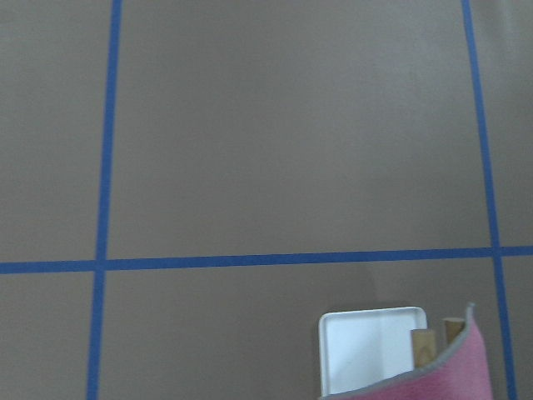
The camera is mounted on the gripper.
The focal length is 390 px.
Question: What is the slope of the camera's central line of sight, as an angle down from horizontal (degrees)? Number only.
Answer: 77

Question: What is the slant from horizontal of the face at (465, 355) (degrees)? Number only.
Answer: 38

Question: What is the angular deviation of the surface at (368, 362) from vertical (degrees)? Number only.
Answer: 90

